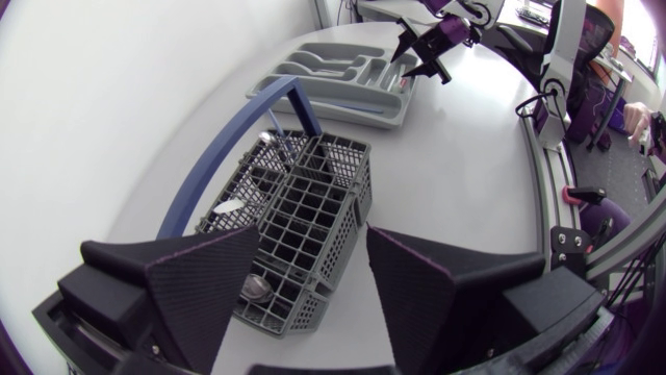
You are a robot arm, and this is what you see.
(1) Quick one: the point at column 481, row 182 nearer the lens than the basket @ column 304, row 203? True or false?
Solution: false
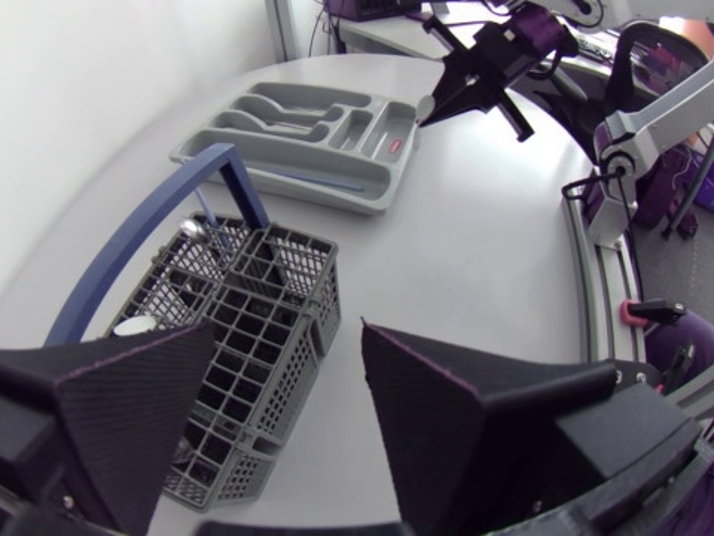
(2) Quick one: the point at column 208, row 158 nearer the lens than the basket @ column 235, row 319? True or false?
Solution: true
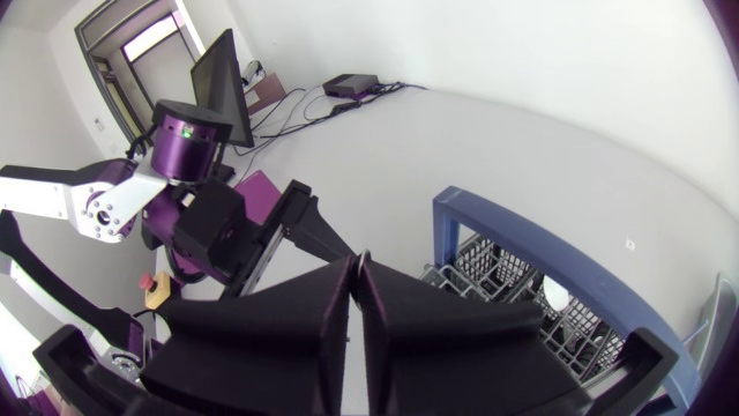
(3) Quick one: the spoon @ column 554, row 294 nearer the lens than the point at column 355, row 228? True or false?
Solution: true
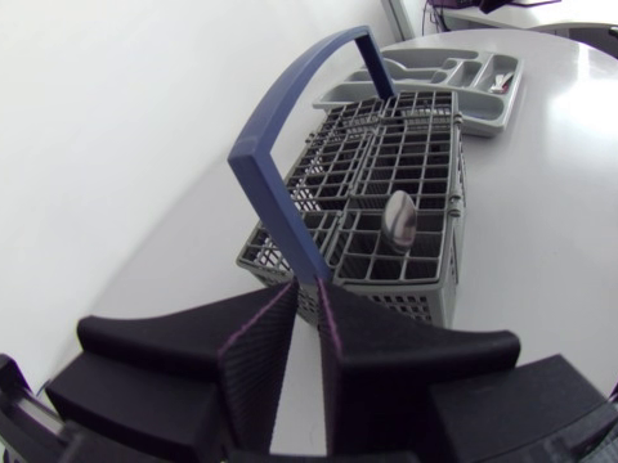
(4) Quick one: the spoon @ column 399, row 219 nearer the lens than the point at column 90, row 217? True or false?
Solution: true
